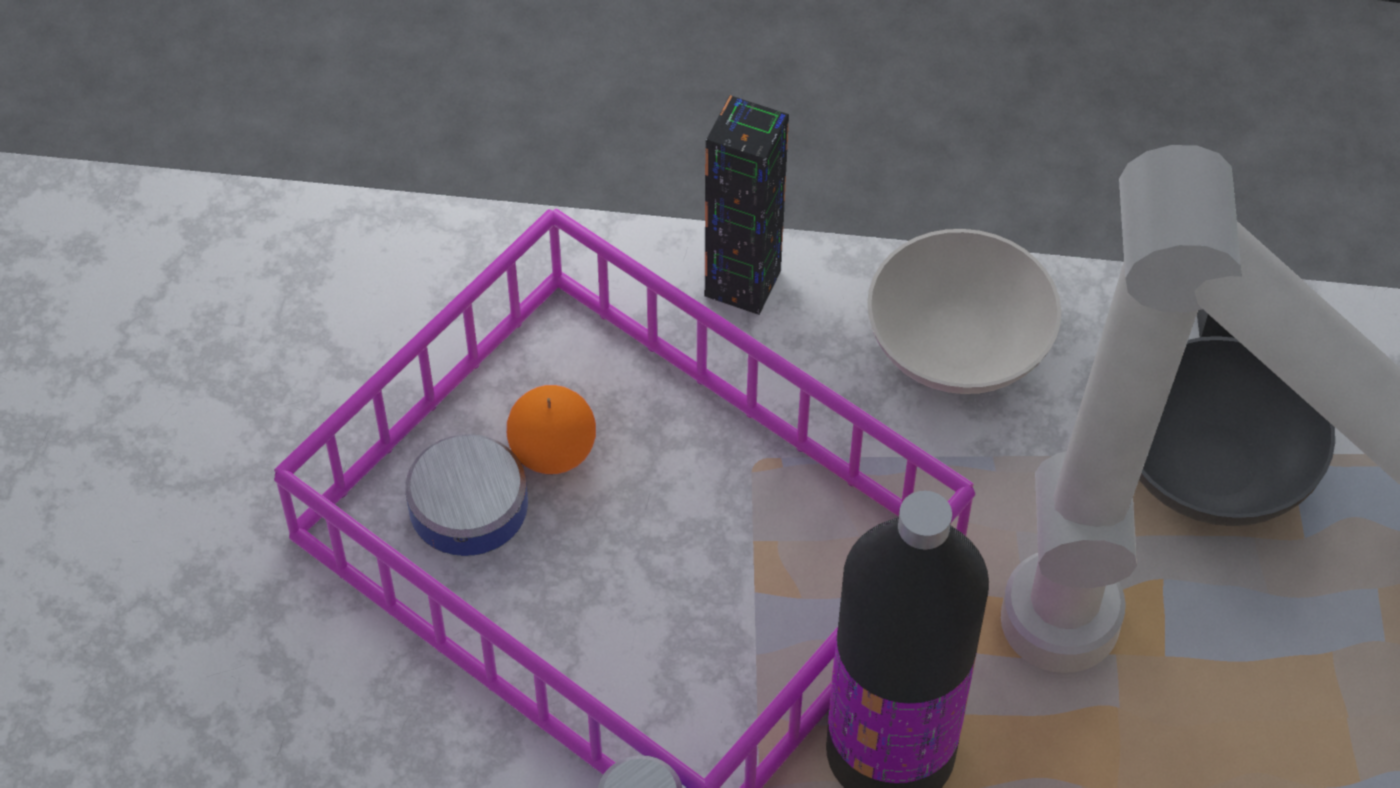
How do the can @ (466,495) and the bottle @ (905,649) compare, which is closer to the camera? bottle
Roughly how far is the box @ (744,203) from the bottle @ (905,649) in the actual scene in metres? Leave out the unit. 0.43
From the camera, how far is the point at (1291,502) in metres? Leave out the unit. 1.81
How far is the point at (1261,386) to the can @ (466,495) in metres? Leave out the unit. 0.58
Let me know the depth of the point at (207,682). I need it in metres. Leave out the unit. 1.79
